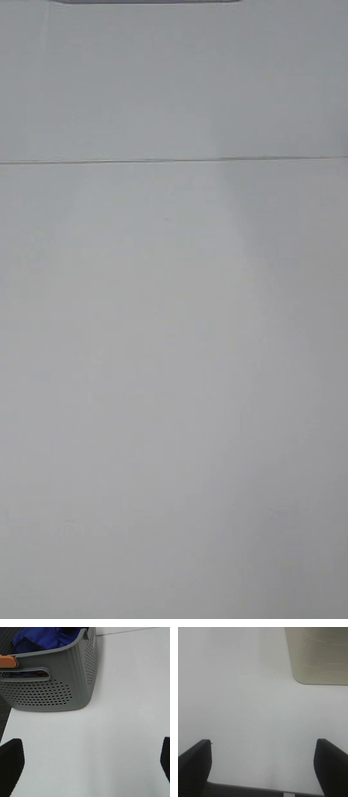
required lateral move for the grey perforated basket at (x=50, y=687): Left
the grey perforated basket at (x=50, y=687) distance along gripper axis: 273 millimeters
